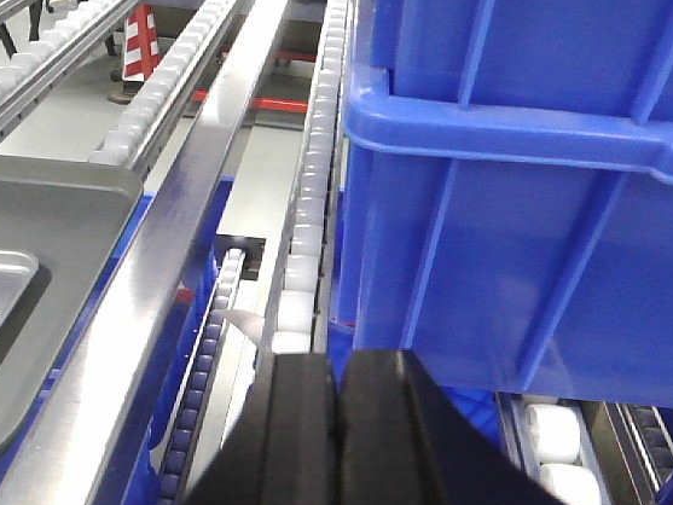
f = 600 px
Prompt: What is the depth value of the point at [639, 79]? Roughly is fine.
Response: 22cm

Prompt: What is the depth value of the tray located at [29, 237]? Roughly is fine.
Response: 40cm

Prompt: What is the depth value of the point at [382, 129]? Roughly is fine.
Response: 22cm

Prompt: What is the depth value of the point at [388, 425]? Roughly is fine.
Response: 9cm

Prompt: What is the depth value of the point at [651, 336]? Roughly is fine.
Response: 30cm

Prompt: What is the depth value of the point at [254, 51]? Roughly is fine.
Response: 66cm

